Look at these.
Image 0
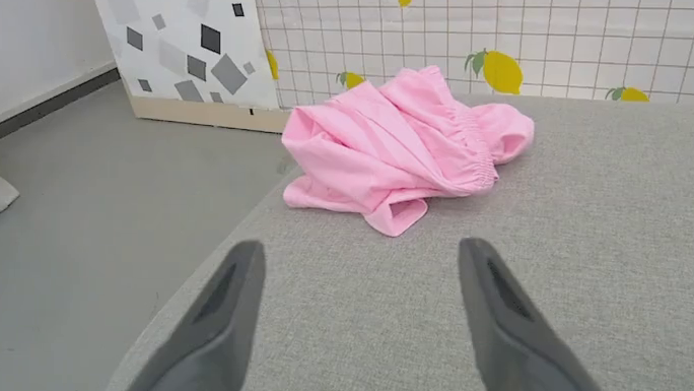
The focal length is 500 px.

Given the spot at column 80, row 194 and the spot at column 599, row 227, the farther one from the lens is the spot at column 80, row 194.
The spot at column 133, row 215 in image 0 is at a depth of 116.8 centimetres.
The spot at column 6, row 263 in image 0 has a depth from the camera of 106.9 centimetres.
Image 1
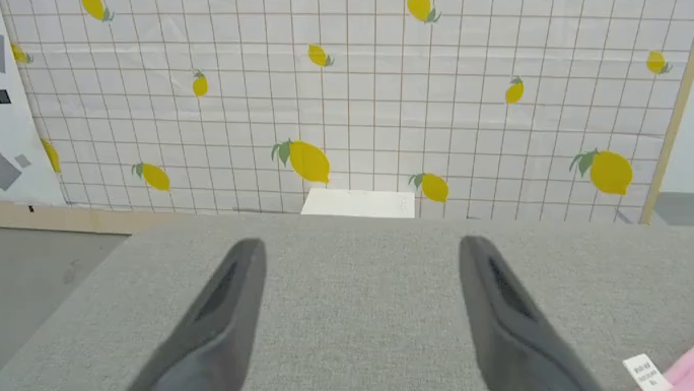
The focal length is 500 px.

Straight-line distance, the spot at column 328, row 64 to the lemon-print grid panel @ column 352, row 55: 4.8 centimetres.
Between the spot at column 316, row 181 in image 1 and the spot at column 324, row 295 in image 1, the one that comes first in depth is the spot at column 324, row 295 in image 1.
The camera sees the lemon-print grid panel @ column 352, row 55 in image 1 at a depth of 91.6 centimetres.
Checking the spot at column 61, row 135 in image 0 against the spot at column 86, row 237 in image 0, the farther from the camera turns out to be the spot at column 61, row 135 in image 0.
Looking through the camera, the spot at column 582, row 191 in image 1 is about 99.0 centimetres away.
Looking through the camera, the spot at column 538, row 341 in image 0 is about 8.1 centimetres away.
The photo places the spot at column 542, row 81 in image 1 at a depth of 90.3 centimetres.
